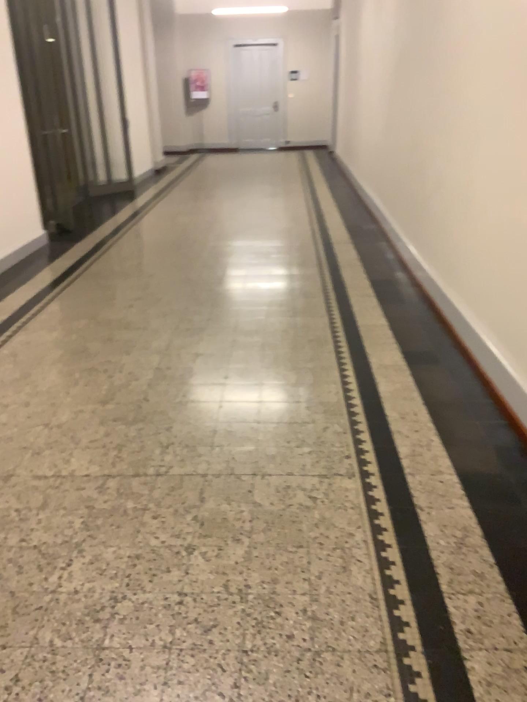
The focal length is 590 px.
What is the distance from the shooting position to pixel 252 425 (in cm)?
270

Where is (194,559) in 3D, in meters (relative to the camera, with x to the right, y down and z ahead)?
(-0.22, 0.71, 1.94)

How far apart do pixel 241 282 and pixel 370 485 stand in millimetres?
2653

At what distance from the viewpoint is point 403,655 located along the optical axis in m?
1.60

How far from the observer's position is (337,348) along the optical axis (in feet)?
11.4

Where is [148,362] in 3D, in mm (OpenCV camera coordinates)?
(-652, 107, 3355)

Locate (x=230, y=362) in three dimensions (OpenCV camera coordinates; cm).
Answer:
(-18, 11, 333)

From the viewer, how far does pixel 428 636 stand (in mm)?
1650

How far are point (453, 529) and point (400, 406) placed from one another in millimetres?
865

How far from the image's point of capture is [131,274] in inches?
194

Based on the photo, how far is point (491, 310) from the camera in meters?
3.21

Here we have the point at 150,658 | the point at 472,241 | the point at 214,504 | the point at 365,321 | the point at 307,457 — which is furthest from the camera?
the point at 365,321

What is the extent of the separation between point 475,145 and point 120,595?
317 centimetres

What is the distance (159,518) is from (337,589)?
0.69 meters

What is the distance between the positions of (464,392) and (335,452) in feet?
2.82

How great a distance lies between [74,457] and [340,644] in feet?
4.48

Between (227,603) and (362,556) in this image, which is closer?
(227,603)

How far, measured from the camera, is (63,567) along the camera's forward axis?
1.92 metres

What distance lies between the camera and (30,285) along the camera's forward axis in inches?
184

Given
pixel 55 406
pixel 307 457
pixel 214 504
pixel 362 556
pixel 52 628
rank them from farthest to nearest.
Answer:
pixel 55 406
pixel 307 457
pixel 214 504
pixel 362 556
pixel 52 628

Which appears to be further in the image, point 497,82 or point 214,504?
point 497,82

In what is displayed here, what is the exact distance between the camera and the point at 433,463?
7.86ft

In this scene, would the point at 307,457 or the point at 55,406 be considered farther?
the point at 55,406
